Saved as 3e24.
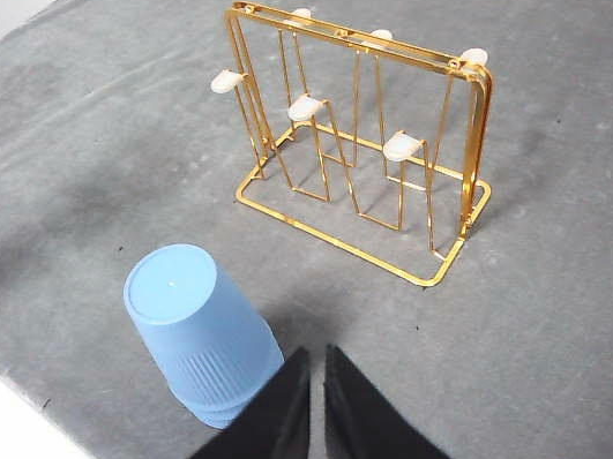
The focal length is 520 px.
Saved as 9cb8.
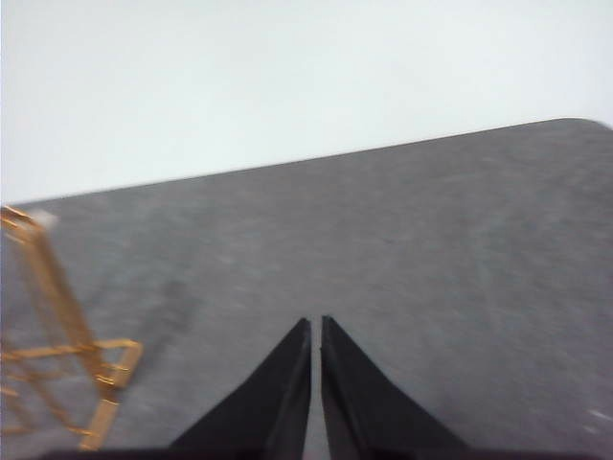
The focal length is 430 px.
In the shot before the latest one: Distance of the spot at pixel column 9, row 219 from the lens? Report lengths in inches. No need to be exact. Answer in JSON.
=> {"result_in": 23}
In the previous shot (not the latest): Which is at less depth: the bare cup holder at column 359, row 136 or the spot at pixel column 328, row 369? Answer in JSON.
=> {"result": "spot at pixel column 328, row 369"}
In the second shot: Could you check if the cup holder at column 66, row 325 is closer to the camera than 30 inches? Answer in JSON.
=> {"result": true}
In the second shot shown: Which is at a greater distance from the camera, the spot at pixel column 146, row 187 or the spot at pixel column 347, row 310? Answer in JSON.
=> {"result": "spot at pixel column 146, row 187"}
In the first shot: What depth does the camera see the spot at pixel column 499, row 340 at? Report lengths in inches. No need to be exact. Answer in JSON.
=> {"result_in": 16}
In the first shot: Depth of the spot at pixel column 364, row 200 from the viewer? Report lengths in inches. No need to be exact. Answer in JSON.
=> {"result_in": 20}
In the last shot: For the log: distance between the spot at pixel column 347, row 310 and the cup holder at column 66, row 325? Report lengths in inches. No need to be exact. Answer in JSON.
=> {"result_in": 9}
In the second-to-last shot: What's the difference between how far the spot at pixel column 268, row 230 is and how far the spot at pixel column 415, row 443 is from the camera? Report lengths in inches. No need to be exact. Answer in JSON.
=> {"result_in": 17}
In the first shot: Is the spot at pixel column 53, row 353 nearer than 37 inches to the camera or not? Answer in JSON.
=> {"result": true}
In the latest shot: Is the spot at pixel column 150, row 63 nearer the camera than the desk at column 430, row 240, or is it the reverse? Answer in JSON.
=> {"result": "desk at column 430, row 240"}
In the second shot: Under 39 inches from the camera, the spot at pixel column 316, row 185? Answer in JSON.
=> {"result": true}
